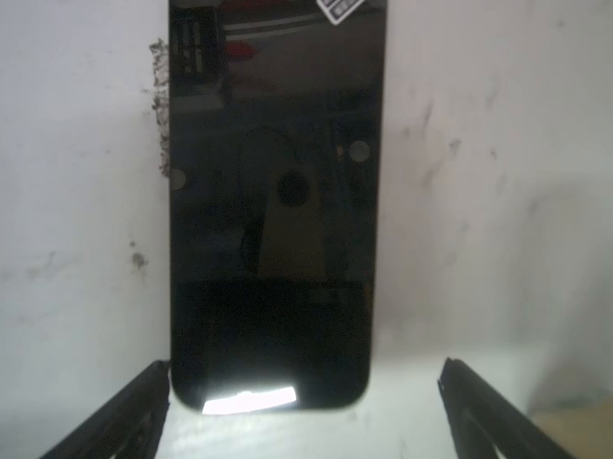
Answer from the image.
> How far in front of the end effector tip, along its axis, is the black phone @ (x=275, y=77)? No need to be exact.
4 centimeters.
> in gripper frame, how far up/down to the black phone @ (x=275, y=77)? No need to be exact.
8 centimeters up.
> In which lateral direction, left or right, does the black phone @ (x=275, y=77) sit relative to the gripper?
Left.
